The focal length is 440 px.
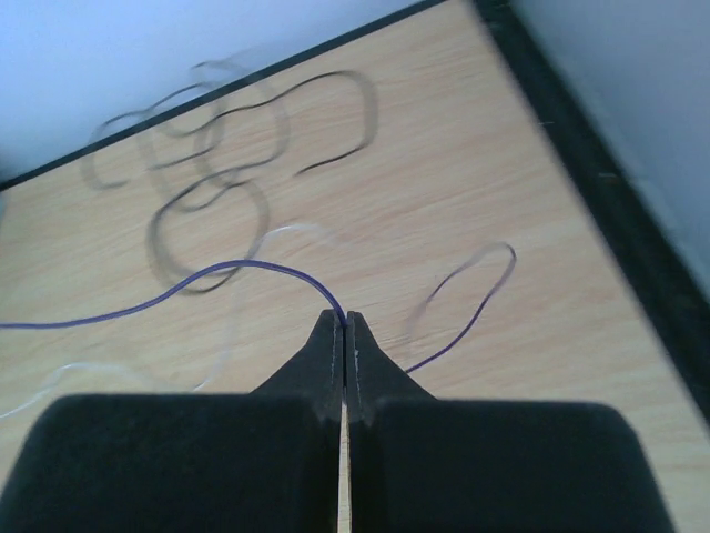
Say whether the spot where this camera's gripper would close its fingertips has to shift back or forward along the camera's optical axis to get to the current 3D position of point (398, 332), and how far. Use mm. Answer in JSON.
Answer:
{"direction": "forward", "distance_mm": 229}

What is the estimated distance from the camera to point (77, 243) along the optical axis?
519 mm

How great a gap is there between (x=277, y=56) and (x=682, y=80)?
436mm

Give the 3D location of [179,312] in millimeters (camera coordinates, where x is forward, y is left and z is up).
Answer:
(447, 170, -49)

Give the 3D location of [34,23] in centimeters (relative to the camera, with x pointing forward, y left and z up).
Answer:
(45.4, 32.1, 25.2)

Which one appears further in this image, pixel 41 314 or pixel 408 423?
pixel 41 314

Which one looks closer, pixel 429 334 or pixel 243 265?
pixel 429 334

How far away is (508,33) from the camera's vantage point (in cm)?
48.1

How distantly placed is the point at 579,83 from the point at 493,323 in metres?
0.288

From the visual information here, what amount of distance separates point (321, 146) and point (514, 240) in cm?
22.8

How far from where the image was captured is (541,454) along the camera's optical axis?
29 mm

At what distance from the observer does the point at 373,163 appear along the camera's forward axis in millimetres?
447

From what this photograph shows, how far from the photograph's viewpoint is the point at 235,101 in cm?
53.3

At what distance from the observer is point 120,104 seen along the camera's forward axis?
0.563 metres

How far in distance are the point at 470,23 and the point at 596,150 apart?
0.654ft

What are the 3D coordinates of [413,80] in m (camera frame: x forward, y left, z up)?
(0.471, -0.076, 0.203)

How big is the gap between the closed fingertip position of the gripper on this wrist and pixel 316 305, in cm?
26.1

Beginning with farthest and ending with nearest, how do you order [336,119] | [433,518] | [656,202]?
[336,119], [656,202], [433,518]

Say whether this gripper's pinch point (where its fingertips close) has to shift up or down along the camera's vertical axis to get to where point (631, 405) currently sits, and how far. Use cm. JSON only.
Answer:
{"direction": "down", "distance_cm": 8.6}

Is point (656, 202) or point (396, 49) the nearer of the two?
point (656, 202)

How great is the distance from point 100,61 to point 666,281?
631 mm

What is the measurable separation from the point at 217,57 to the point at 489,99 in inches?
13.09

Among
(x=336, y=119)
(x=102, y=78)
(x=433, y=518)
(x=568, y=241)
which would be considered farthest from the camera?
(x=102, y=78)

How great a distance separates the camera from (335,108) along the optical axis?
19.14 inches

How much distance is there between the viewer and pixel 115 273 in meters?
0.487

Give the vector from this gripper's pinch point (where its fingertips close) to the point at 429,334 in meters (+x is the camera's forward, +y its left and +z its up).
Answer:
(0.221, -0.079, -0.041)

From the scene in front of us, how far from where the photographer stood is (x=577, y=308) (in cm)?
34.4
